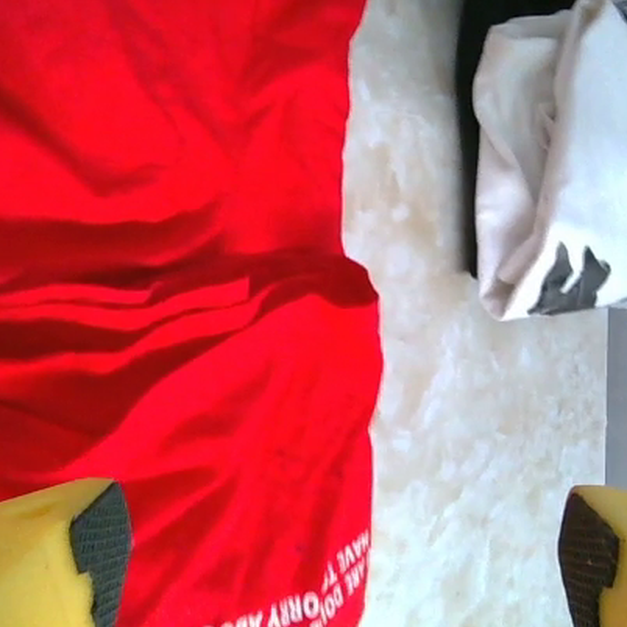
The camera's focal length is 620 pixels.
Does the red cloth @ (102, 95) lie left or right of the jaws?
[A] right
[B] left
[B] left
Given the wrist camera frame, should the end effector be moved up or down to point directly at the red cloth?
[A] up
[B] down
[A] up
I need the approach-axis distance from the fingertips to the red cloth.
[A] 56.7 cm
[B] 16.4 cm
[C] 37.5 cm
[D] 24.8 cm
[B] 16.4 cm
